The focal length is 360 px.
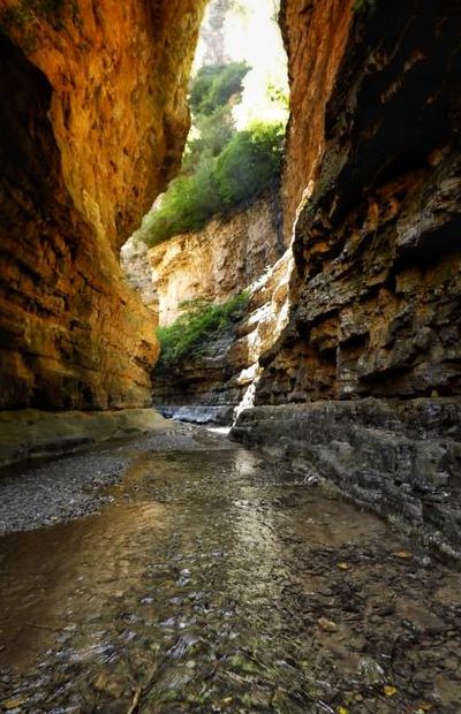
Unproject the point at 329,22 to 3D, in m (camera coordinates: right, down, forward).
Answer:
(3.16, -10.74, 11.45)

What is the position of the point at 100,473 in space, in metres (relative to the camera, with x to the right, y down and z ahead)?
(-2.14, 1.93, 5.89)

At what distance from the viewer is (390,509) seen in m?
3.72

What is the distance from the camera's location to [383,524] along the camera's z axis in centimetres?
362

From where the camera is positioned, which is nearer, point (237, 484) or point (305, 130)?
point (237, 484)

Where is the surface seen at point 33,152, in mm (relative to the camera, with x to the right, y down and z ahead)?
(-3543, -3689, 6438)

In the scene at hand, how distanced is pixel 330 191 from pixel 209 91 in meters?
37.4

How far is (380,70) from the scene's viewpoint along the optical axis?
508 centimetres

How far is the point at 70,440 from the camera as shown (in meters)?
7.55

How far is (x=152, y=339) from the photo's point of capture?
1523cm

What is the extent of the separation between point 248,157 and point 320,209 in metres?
19.4

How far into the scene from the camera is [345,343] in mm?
7141

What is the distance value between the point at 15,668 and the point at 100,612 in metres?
0.50

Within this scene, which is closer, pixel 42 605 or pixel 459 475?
pixel 42 605

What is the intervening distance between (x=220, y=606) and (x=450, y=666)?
4.09 ft

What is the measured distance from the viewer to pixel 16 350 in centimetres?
670

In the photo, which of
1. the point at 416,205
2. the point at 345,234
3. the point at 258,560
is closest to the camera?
the point at 258,560

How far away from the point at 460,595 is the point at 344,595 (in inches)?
29.3

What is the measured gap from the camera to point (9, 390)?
20.9 feet

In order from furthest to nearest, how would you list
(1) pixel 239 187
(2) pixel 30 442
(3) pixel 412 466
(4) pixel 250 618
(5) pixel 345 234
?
(1) pixel 239 187, (5) pixel 345 234, (2) pixel 30 442, (3) pixel 412 466, (4) pixel 250 618

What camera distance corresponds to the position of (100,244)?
1000cm

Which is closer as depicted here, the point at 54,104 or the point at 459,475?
the point at 459,475

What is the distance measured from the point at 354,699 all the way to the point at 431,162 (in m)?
6.06
